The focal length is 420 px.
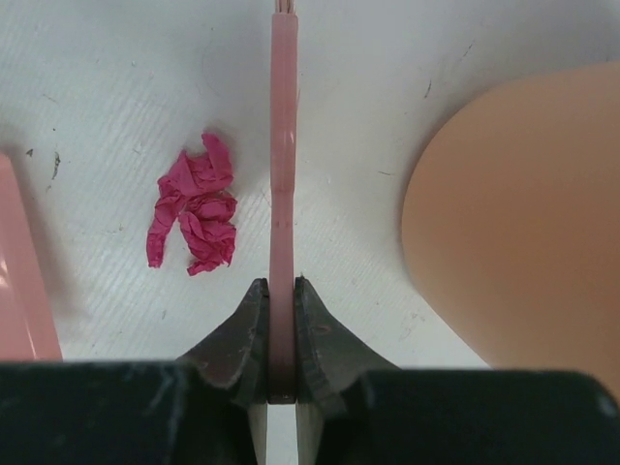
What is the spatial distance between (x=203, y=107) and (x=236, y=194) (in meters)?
0.063

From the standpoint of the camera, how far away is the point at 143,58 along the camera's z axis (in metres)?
0.258

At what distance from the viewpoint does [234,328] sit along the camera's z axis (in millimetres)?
94

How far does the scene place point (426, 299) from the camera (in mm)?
353

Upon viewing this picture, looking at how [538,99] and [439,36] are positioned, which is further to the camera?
[439,36]

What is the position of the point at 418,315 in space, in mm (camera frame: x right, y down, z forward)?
(96, 73, 375)

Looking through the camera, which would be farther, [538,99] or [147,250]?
[147,250]

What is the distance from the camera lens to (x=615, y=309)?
161 millimetres

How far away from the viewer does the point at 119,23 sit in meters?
0.250

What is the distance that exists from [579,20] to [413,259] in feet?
0.742

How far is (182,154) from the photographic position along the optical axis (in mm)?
275

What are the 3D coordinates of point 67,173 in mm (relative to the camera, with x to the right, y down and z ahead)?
(-159, -38, 264)

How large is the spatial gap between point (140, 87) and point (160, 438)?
0.902 feet

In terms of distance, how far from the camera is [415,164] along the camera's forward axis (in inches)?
13.04

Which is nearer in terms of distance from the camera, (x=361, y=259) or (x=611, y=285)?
(x=611, y=285)

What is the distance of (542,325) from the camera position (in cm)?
19.7

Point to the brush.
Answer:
[283,145]

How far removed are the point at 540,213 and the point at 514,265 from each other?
0.094ft
